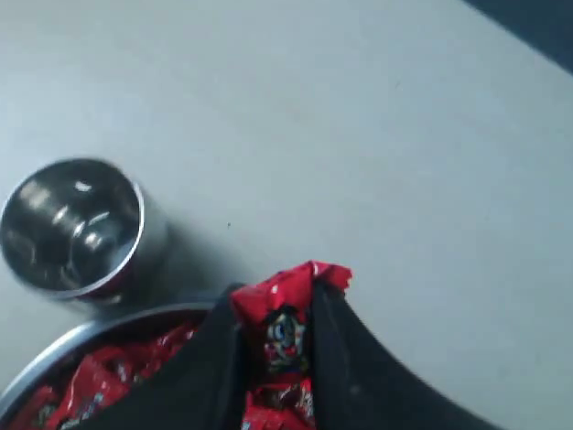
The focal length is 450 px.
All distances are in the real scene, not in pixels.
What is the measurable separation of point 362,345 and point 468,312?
24.1cm

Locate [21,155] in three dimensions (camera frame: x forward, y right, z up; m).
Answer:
(0.300, -0.176, 0.040)

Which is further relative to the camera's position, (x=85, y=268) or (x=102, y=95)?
(x=102, y=95)

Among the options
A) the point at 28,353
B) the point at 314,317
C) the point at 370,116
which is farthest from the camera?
the point at 370,116

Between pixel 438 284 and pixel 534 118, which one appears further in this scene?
pixel 534 118

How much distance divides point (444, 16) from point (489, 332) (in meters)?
0.246

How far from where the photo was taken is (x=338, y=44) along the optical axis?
347 millimetres

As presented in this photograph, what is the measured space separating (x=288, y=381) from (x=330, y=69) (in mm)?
283

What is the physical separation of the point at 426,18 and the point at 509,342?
0.822ft

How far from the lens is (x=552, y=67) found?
360 mm

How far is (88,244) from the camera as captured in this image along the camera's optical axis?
0.272 meters

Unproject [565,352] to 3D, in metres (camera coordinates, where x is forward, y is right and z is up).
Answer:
(0.299, 0.180, -0.089)

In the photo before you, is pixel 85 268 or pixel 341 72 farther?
pixel 341 72

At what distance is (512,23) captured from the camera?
1.208 feet

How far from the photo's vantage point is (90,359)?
0.240 metres

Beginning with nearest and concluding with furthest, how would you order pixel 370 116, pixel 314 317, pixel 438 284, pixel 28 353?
pixel 314 317
pixel 28 353
pixel 438 284
pixel 370 116

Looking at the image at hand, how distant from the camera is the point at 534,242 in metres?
0.318

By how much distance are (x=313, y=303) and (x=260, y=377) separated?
2.0cm

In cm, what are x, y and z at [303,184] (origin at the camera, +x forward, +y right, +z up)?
(31.4, 1.2, 2.1)

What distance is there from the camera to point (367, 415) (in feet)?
0.210

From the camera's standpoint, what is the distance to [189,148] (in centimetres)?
31.2

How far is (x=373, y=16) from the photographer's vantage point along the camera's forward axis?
1.170 feet
